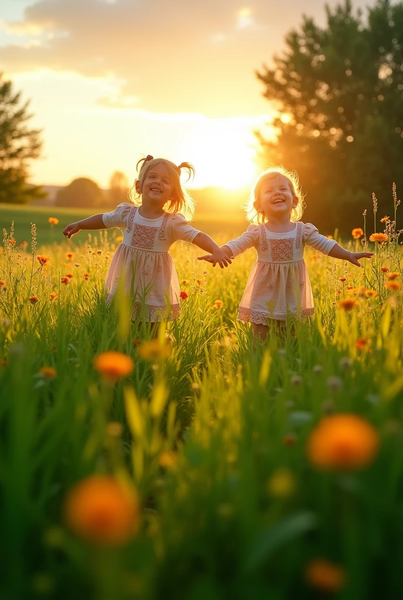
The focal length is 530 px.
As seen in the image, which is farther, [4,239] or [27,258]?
[27,258]

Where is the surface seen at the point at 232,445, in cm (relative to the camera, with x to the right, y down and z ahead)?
(10, 48, 173)

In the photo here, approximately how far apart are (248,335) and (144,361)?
1.20 metres

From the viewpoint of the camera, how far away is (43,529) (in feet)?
4.63

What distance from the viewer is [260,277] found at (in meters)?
4.39

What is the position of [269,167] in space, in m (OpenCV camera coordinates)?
(0.62, -1.22, 4.85)

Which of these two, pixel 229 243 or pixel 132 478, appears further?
pixel 229 243

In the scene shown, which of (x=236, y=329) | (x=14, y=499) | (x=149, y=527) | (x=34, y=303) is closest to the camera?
(x=14, y=499)

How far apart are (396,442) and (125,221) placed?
3.35 metres

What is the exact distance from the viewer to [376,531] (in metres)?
1.27

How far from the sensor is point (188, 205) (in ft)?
15.1

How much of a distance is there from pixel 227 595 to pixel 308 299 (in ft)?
11.0

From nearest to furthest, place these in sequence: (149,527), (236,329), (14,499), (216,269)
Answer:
(14,499)
(149,527)
(236,329)
(216,269)

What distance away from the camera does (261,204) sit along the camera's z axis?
178 inches

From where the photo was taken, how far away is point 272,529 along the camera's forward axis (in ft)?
3.76

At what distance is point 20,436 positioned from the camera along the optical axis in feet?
4.53

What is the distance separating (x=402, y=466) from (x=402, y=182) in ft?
76.0

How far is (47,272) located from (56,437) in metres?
3.65

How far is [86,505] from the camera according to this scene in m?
0.95

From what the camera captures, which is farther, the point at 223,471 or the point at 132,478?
the point at 132,478

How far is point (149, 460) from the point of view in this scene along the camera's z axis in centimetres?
176

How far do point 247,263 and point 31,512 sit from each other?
6748mm

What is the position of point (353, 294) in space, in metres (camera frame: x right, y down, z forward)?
(1.08, -0.04, 3.74)
